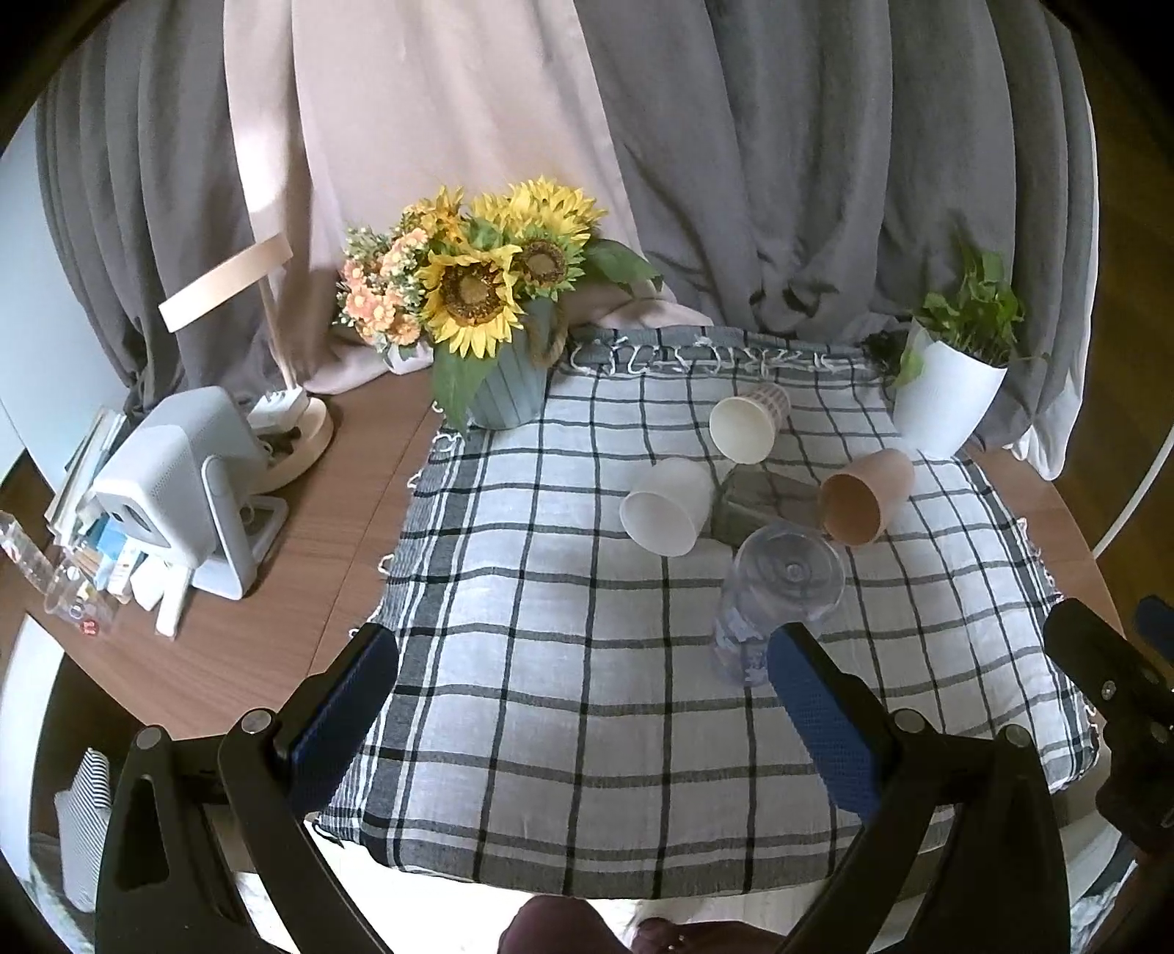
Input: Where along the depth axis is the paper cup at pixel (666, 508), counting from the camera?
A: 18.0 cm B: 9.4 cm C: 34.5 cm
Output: C
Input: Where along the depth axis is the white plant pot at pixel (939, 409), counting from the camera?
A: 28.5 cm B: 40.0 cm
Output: B
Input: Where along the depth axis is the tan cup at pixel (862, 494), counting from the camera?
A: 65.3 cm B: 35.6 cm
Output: B
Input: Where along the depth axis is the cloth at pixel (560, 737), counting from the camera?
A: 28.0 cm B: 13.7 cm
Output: A
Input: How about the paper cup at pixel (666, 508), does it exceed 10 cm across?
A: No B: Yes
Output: A
